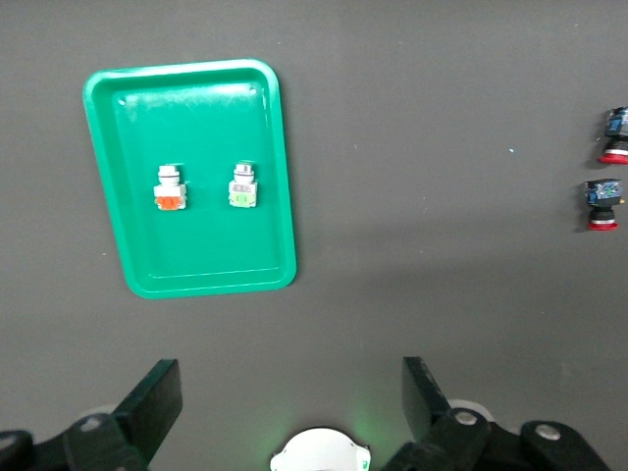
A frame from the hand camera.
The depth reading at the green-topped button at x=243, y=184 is 543 mm.
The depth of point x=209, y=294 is 596 mm.
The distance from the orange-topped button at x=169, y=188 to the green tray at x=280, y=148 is 170 mm.
